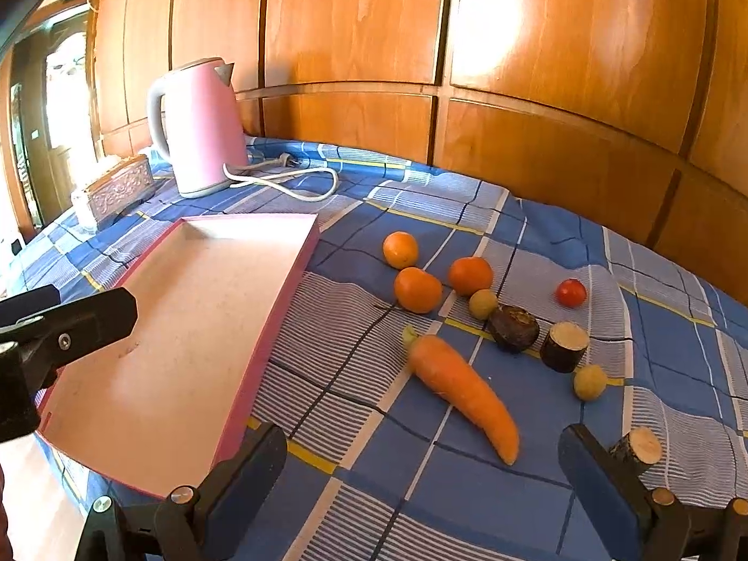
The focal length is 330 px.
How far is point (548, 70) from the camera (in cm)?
33.9
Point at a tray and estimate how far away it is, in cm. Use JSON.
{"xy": [152, 408], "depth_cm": 17.2}
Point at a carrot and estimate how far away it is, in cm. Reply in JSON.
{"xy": [433, 360], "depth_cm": 21.3}
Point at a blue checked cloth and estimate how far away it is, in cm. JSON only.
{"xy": [394, 533], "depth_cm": 14.7}
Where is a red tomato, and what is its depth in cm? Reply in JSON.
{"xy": [570, 292], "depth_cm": 29.9}
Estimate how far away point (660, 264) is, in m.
0.380
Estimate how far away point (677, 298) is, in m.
0.337
